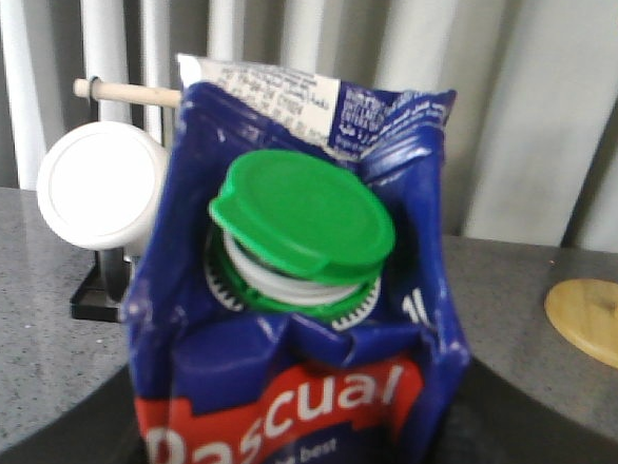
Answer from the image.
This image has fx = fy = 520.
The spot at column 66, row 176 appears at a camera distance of thirty-four centimetres.
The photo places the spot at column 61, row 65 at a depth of fifty-five centimetres.
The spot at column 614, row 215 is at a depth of fifty-eight centimetres.
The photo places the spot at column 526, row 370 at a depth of forty-three centimetres.
